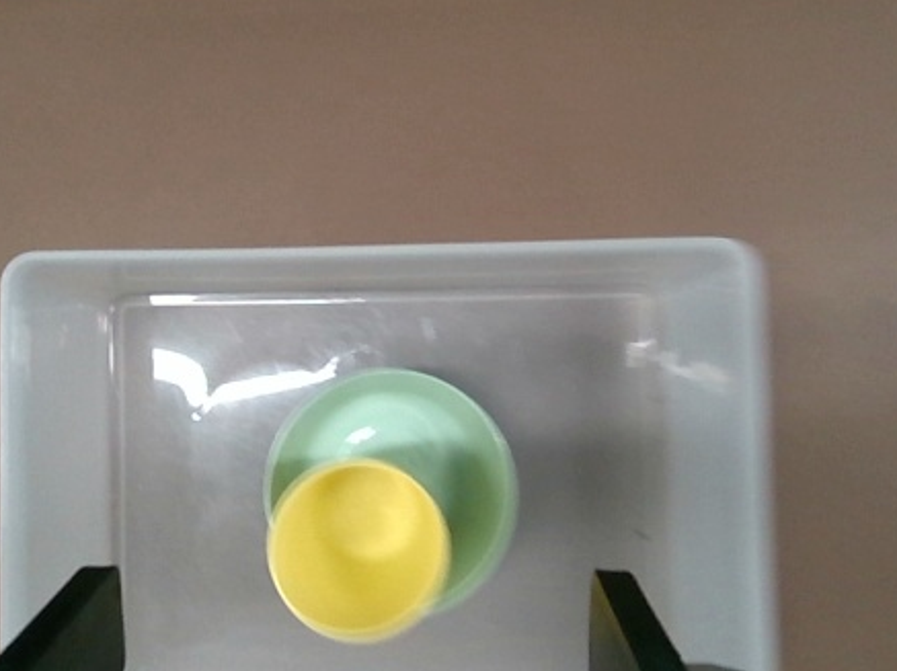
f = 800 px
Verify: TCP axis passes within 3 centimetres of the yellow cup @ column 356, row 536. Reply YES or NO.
NO

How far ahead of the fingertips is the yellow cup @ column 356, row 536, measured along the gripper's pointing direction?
7.4 inches

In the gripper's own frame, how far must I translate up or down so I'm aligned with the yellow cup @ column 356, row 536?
2.0 inches down

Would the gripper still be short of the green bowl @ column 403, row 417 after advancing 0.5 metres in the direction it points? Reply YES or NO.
NO

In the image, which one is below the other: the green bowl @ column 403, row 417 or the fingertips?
the fingertips

